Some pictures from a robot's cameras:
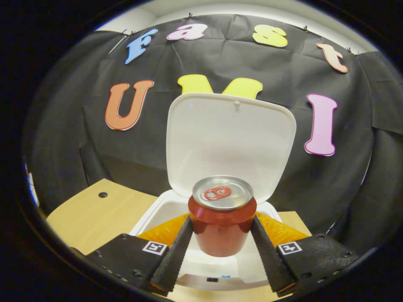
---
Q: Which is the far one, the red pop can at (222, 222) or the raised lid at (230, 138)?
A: the raised lid
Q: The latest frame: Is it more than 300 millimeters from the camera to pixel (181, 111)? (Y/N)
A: N
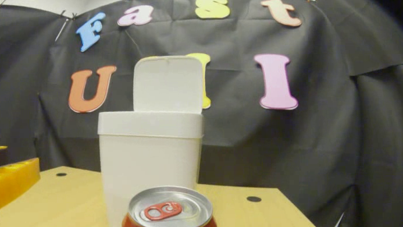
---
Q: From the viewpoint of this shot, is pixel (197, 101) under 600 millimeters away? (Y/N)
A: Y
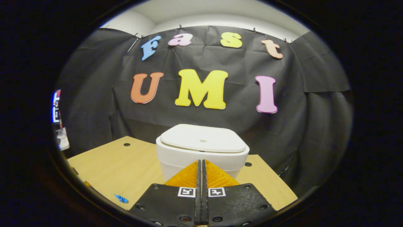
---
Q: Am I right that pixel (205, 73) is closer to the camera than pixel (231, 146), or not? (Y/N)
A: N
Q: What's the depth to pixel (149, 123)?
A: 710 millimeters
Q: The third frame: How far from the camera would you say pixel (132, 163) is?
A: 405 millimeters
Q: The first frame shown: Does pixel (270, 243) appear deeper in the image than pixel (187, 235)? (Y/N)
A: N
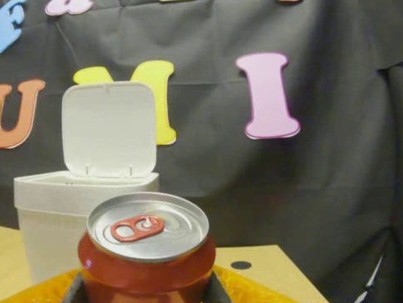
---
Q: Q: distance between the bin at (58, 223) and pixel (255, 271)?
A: 516 millimeters
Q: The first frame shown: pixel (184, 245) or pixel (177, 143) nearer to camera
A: pixel (184, 245)
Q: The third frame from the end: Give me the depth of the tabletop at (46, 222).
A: 259 millimeters
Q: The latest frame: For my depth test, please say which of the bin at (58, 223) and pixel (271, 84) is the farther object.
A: pixel (271, 84)
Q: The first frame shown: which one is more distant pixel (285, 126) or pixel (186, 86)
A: pixel (186, 86)
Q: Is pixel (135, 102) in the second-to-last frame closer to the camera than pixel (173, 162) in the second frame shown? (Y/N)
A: N
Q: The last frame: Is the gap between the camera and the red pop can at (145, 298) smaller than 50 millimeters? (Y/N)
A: N
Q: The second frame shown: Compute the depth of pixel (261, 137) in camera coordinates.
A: 743 millimeters
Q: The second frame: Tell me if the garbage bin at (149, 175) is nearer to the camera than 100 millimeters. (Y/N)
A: N
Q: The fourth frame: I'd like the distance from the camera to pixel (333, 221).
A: 760 millimeters
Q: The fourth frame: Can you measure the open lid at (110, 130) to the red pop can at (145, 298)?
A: 445 millimeters
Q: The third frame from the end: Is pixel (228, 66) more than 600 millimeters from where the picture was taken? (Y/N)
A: Y
